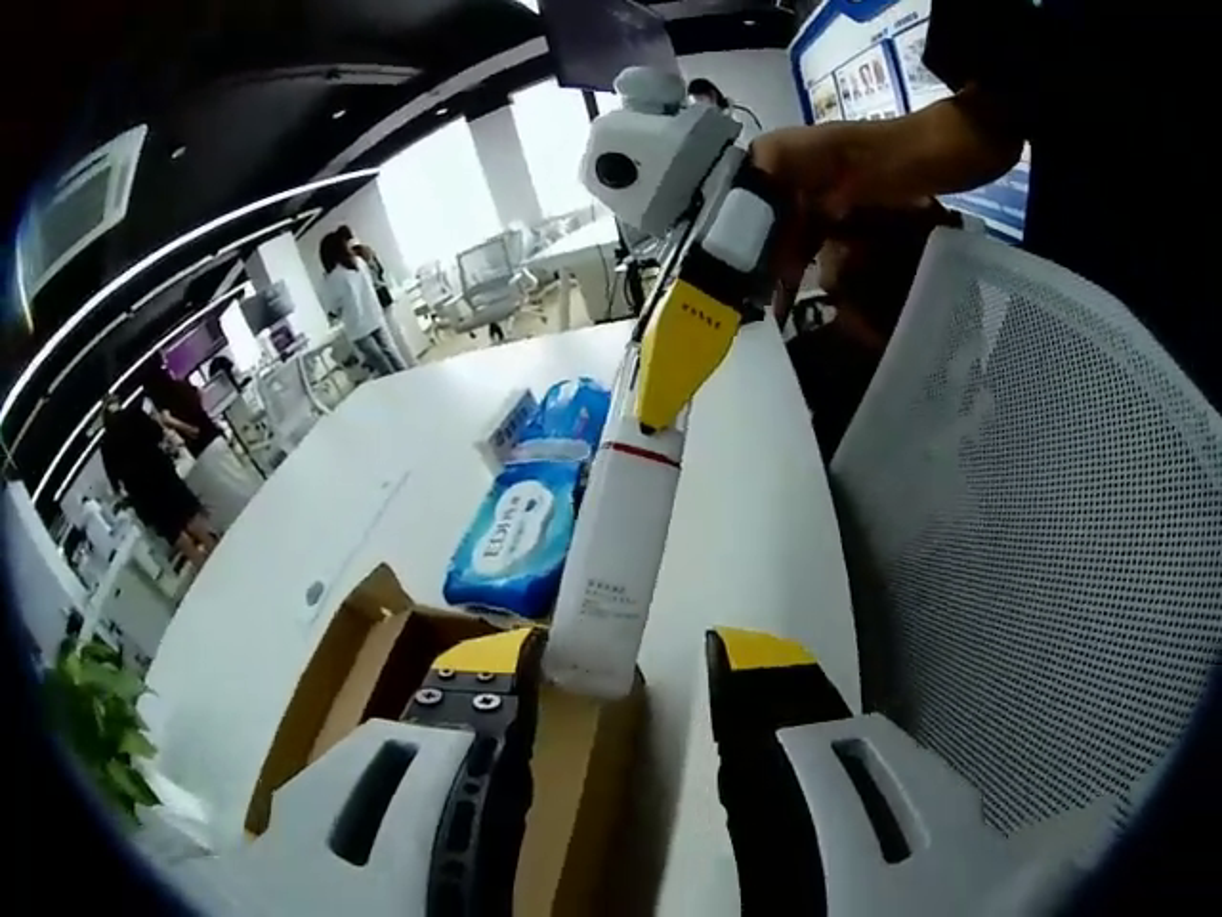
### I'm wondering whether the white bottle is less wide than 2 inches.
Yes

